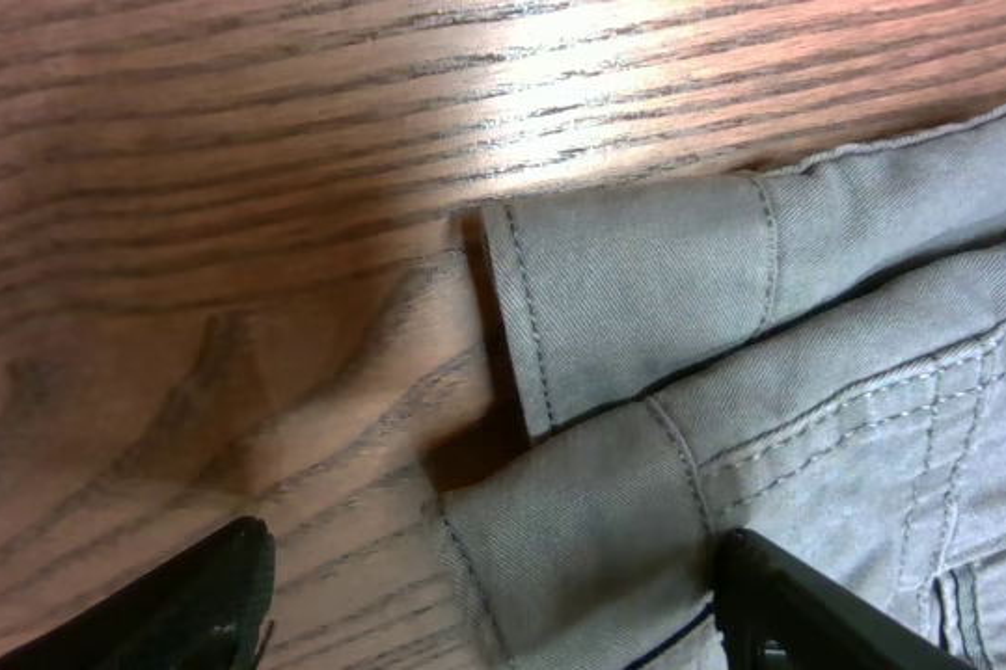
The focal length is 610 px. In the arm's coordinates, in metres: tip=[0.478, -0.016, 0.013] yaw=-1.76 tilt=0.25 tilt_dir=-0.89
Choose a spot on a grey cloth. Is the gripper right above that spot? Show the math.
Grey cloth: at (880, 434)
Going straight down, the gripper lands at: (494, 550)
Error right in the image: about 0.063 m
Error up in the image: about 0.017 m
Image right, in the arm's axes = (cos(yaw), sin(yaw)) = (cos(-1.76), sin(-1.76)) = (-0.188, -0.982)
Image up, in the arm's axes = (-sin(yaw), cos(yaw)) = (0.982, -0.188)
Move = error right * image right + error up * image up = 0.063 * (-0.188, -0.982) + 0.017 * (0.982, -0.188) = (0.005, -0.065) m
Target = tip + move = (0.478, -0.016) + (0.005, -0.065) = (0.483, -0.081) m
Length of the move = sqrt(0.005^2 + (-0.065)^2) = 0.065 m
Lined up (within 0.02 m)? 0.065 >= 0.02, so no
